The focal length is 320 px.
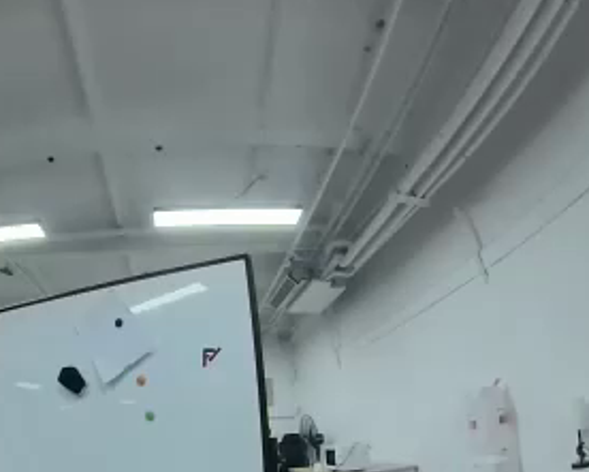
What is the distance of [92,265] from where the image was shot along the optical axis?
4089 millimetres

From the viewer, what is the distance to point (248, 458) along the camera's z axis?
759 millimetres

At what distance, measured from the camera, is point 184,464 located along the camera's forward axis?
0.735m

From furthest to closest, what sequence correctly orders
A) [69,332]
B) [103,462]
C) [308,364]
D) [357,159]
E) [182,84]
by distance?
[308,364]
[357,159]
[182,84]
[69,332]
[103,462]

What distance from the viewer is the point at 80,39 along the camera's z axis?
2.094 m

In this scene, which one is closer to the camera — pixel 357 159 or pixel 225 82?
pixel 225 82

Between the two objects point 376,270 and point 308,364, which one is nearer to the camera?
point 376,270

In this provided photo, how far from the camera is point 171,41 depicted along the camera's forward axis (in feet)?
7.969

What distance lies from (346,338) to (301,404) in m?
1.513

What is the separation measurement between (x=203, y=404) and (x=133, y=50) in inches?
106.35

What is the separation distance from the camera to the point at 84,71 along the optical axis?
229.2 cm

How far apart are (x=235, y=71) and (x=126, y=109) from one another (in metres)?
1.007

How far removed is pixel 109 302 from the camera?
1.034 m

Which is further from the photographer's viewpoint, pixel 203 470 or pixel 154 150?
pixel 154 150

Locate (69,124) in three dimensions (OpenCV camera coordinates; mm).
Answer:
(-1959, -1197, 2609)

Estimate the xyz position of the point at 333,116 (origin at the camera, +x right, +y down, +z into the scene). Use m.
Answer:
(0.412, -1.138, 3.378)

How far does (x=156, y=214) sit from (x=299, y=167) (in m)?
1.777

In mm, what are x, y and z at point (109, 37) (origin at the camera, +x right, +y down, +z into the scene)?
(-1234, -1654, 2215)

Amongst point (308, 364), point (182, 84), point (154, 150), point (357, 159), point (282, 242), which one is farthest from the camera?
point (308, 364)

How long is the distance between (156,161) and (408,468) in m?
4.034

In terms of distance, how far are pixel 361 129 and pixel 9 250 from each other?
438.2 centimetres

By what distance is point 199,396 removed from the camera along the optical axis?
0.850 metres

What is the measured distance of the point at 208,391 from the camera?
859 millimetres
